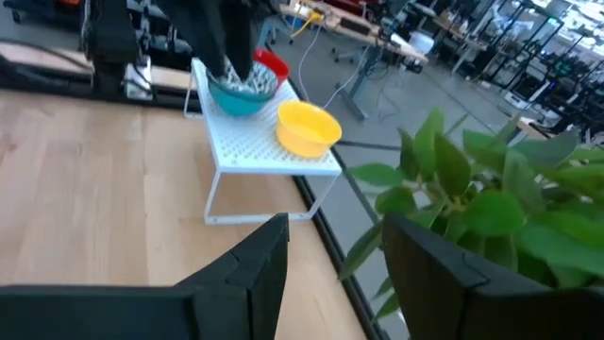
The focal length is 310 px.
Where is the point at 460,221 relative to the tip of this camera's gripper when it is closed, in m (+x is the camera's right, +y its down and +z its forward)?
(0.060, 0.004, 0.028)

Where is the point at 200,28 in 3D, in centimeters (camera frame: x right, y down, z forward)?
(-8.6, -12.0, 25.3)

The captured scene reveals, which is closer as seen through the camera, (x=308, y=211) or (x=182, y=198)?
(x=182, y=198)

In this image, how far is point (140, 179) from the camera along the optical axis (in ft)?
1.73

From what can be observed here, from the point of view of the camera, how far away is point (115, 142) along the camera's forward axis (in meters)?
0.57

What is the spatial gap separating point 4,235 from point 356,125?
112.91 inches

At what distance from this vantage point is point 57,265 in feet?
1.25

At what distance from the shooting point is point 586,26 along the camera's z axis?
4006mm

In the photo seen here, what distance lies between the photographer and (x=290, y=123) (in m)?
0.56

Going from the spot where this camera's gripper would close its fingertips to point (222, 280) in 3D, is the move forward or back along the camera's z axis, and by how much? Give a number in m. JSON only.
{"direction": "back", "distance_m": 0.049}

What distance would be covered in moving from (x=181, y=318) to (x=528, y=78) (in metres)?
5.90

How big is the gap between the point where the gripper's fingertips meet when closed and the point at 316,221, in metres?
0.51

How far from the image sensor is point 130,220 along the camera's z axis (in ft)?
1.53

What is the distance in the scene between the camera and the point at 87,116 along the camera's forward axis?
58.5 centimetres

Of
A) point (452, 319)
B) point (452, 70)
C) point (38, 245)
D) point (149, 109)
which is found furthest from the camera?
point (452, 70)

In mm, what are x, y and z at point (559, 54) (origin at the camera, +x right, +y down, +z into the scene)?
(3588, -1655, 4245)

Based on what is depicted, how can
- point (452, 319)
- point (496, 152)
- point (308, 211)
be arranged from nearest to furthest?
1. point (452, 319)
2. point (496, 152)
3. point (308, 211)

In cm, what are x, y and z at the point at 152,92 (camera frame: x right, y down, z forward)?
(-34.3, -18.1, 68.8)

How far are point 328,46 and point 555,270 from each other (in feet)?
15.18

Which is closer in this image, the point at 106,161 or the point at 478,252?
the point at 478,252

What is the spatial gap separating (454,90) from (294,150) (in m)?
5.55

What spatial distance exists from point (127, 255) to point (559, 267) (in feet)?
1.54

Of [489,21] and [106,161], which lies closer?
[106,161]

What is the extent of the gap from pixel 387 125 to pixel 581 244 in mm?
3373

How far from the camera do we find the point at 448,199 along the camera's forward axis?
0.15 meters

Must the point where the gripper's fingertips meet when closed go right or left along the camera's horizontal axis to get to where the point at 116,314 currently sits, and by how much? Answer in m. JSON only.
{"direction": "left", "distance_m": 0.032}

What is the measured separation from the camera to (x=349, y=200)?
2.12m
